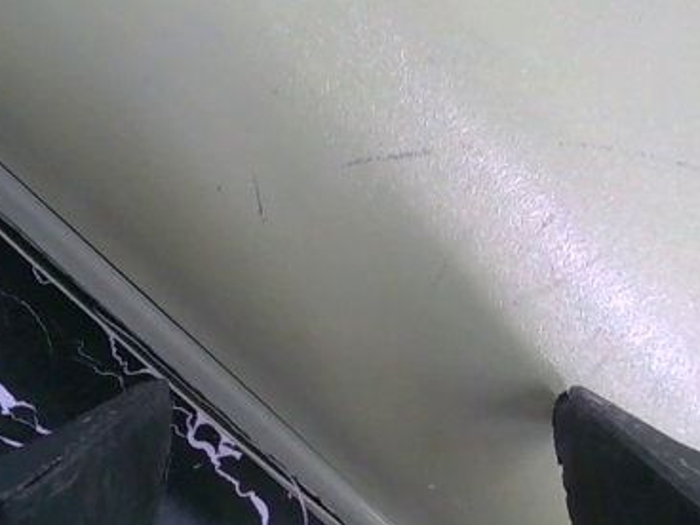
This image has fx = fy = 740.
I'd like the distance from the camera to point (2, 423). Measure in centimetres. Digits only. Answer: 31.2
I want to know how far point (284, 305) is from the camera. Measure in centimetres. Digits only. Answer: 15.0
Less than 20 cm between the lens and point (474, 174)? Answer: Yes
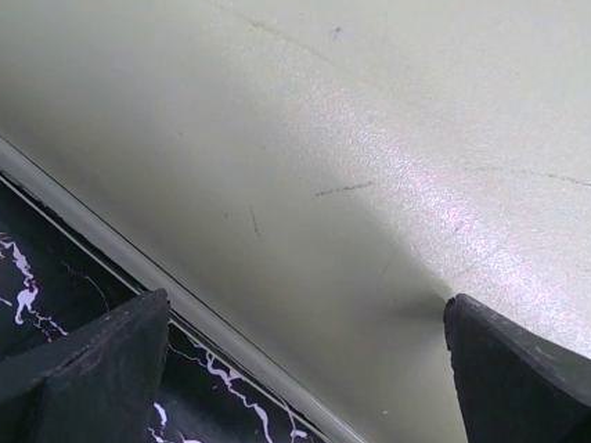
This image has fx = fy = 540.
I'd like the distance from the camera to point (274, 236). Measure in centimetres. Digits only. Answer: 15.3
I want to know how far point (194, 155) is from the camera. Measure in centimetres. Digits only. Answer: 14.9
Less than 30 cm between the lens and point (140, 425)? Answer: Yes
